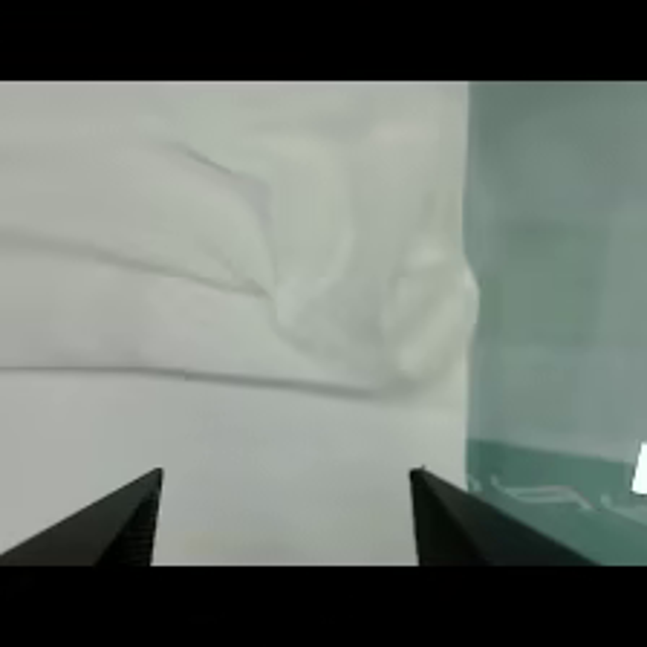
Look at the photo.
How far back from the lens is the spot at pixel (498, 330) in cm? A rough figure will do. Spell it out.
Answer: Twenty-two centimetres
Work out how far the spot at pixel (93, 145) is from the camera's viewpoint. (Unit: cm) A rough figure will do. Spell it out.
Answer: Twenty-four centimetres
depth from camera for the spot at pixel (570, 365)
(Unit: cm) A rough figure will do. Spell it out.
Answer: Twenty-two centimetres
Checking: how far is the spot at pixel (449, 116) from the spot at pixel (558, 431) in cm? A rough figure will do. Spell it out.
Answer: Eleven centimetres
